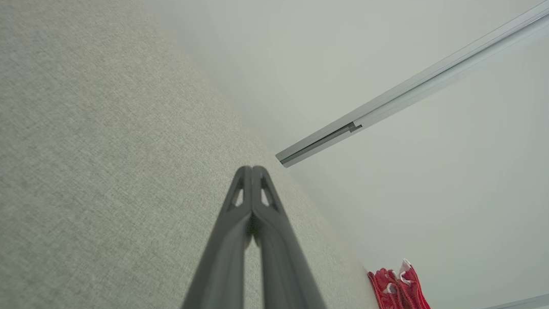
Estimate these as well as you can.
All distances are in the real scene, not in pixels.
The distance from the spot at pixel (175, 47) to the spot at pixel (459, 57) is 644 mm.
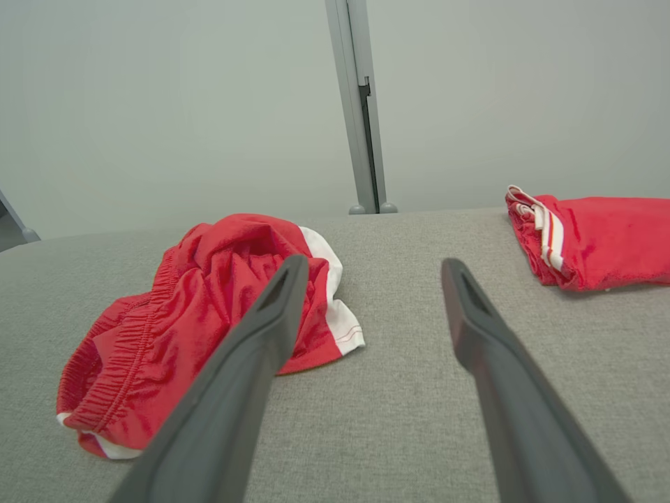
The distance from the spot at pixel (653, 81) to the spot at pixel (165, 37) is 880 mm.
